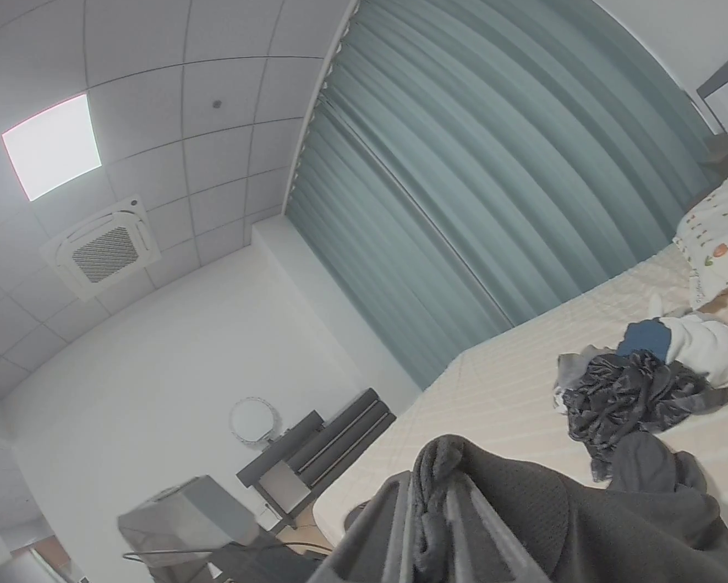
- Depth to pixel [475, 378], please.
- Roughly 129.1 cm.
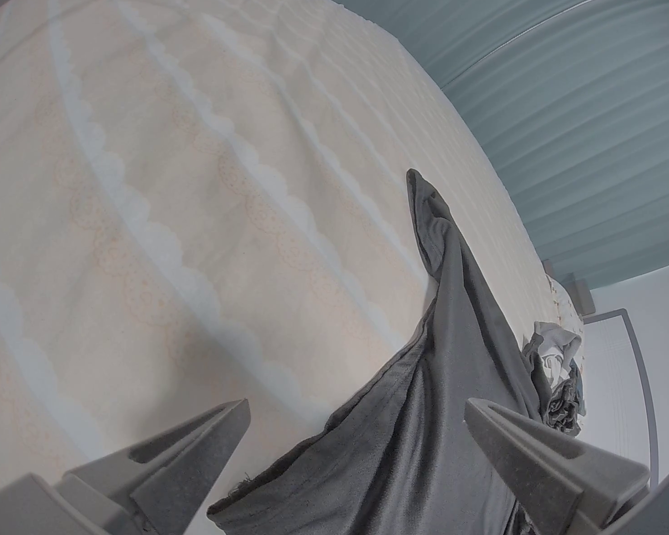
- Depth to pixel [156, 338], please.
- Roughly 8.3 cm.
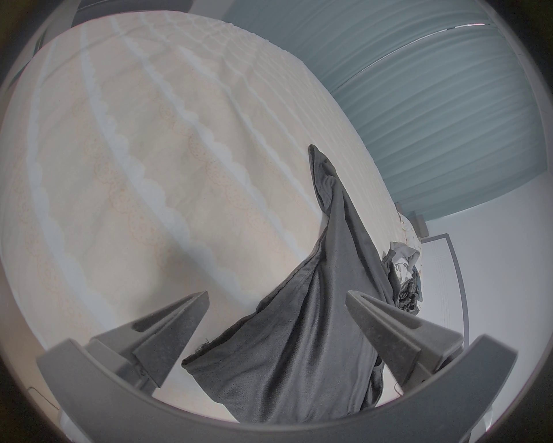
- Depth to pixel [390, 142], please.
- Roughly 107.3 cm.
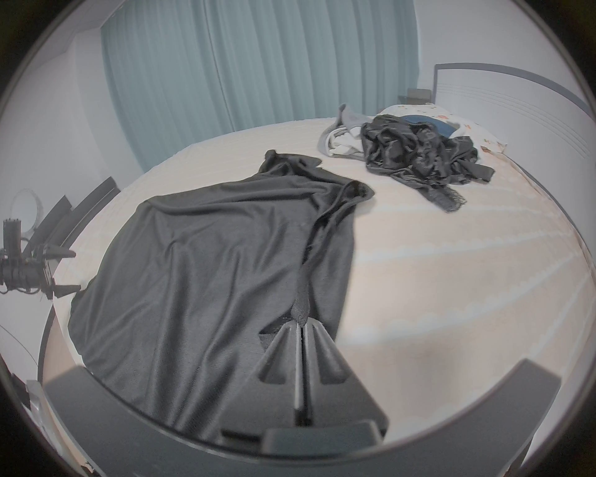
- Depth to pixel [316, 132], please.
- Roughly 58.8 cm.
